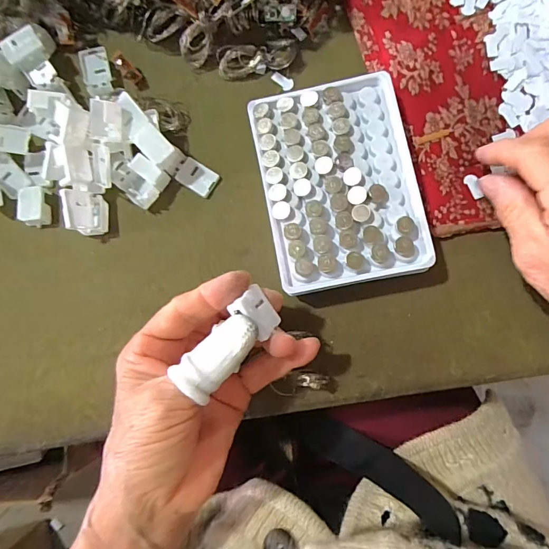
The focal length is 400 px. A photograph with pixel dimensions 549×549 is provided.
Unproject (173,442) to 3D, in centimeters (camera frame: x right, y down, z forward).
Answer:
(-4.8, 8.0, 18.9)

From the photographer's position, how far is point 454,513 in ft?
0.879

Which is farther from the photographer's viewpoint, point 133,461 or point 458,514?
point 458,514

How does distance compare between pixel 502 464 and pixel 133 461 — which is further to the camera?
pixel 502 464

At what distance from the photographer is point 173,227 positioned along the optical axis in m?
0.281

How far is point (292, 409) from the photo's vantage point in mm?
263

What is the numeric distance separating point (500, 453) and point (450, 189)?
8.68 inches

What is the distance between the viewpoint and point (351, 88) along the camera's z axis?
26.0 cm

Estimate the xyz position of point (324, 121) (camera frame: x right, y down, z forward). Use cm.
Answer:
(3.2, -9.9, 25.5)

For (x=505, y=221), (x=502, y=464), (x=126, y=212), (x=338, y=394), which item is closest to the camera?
(x=505, y=221)

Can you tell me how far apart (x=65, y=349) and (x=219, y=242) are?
0.422ft

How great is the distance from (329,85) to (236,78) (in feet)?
0.247

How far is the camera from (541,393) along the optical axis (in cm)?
66.9

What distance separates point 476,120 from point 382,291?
13.3cm

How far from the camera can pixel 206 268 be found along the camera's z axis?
27.5 cm

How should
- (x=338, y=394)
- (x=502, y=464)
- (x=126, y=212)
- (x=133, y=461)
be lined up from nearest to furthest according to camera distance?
(x=133, y=461), (x=338, y=394), (x=126, y=212), (x=502, y=464)

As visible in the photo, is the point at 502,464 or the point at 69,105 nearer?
the point at 69,105

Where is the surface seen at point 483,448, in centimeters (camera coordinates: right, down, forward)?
(16.8, 14.0, 31.8)

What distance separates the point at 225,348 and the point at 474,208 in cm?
18.8

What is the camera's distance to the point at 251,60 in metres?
0.285

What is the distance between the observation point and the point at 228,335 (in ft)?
0.667

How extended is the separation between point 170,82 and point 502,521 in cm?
39.1

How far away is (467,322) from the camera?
0.862 ft
